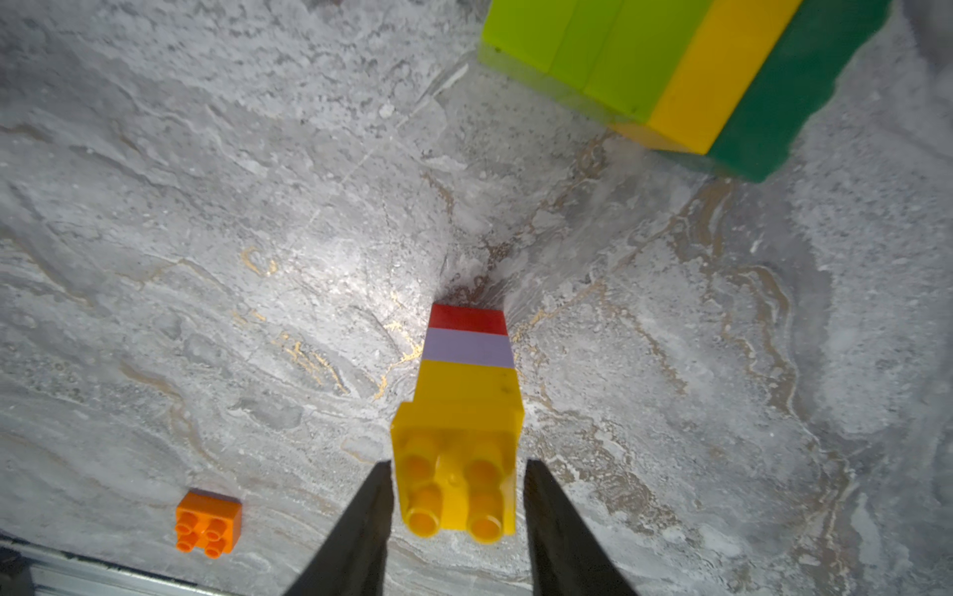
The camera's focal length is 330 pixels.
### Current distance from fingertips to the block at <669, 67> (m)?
0.12

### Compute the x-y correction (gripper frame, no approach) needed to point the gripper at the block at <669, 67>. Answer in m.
0.05 to the right, then 0.10 up

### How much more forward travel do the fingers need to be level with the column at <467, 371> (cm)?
2

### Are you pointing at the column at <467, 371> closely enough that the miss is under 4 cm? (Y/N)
Y

